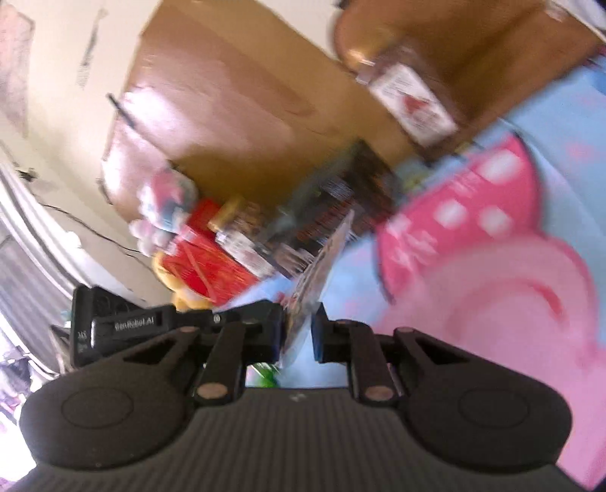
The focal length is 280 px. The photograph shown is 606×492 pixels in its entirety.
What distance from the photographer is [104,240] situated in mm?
850

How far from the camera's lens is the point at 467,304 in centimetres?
15.2

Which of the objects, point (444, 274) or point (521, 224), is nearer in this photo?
point (521, 224)

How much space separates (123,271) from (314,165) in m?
0.778

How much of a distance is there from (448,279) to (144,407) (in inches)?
7.58

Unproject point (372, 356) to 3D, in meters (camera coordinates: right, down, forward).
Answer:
(0.020, 0.031, 0.071)

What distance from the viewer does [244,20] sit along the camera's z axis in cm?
35.0

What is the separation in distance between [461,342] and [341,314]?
0.136 meters

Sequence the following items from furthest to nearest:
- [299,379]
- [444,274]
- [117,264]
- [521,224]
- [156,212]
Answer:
[117,264] → [156,212] → [299,379] → [444,274] → [521,224]

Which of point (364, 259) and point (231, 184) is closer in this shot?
point (364, 259)

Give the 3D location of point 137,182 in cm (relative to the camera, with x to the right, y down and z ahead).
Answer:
(-43.9, -16.9, 67.6)

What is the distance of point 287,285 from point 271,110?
0.303 metres

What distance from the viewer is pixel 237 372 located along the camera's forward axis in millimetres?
64

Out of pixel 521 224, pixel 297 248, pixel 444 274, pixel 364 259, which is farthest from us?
pixel 297 248

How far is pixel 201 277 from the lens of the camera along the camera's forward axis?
0.616m

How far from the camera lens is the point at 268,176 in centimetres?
55.8

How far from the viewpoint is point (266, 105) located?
0.454 m

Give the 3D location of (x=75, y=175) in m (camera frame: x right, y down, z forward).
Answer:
(-0.784, -0.241, 0.752)

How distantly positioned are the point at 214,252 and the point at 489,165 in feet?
1.612

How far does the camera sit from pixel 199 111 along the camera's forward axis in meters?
0.493

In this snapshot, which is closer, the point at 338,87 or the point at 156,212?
the point at 338,87

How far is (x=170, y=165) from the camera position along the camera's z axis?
0.603 m

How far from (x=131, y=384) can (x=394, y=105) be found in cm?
35.2
